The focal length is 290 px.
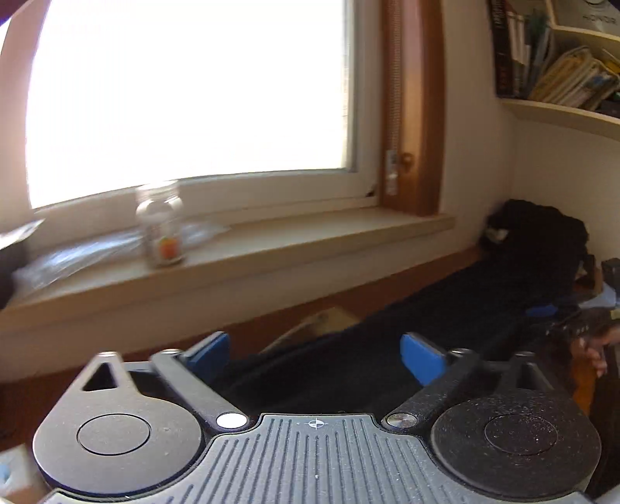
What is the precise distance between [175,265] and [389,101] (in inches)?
19.25

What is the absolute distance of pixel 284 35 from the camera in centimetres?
37.0

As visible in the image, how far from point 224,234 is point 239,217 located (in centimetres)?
6.5

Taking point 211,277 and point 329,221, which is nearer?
point 211,277

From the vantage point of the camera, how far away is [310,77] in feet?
1.414

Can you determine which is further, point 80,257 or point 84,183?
point 84,183

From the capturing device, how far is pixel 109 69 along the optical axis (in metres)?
0.245

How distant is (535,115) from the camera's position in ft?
2.089

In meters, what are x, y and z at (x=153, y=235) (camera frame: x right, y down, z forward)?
(-0.164, -0.031, 0.256)

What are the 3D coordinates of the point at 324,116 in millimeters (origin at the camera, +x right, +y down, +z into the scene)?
(13, -270, 476)

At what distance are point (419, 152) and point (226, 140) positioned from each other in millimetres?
339

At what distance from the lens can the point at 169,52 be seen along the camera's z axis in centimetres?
28.7

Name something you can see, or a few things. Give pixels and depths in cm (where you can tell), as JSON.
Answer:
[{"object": "jar", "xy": [161, 229], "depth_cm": 26.0}, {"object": "dark fabric", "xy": [388, 341]}]

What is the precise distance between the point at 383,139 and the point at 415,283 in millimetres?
292

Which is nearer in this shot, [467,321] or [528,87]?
[467,321]

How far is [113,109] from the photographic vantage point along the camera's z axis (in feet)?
0.902

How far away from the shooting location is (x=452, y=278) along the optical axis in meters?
0.505

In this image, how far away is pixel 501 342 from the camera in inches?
11.19
